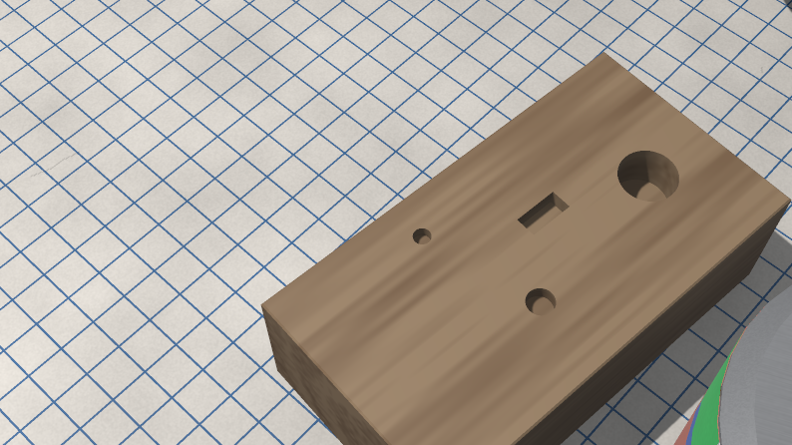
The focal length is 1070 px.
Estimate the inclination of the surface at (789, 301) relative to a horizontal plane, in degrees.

Approximately 45 deg

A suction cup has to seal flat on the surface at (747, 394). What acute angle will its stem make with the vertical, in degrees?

Approximately 45 deg

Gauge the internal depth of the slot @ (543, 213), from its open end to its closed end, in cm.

Approximately 0.5 cm

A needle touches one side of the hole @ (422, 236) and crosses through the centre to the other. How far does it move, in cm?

Approximately 0.5 cm

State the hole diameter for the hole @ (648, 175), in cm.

Approximately 1.6 cm

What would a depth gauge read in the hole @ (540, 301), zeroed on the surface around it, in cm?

Approximately 0.4 cm

